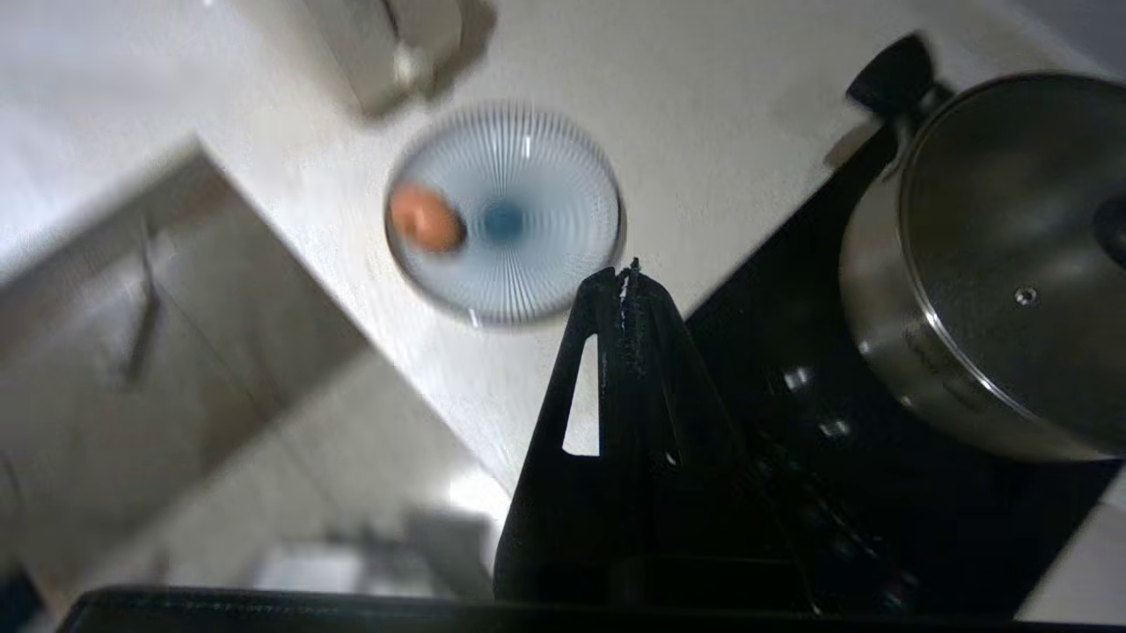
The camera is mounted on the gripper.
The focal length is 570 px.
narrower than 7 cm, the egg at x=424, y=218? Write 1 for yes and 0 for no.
1

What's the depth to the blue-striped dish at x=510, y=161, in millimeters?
463 mm

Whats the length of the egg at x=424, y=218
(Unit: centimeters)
6 cm

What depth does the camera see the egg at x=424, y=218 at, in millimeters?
409 mm

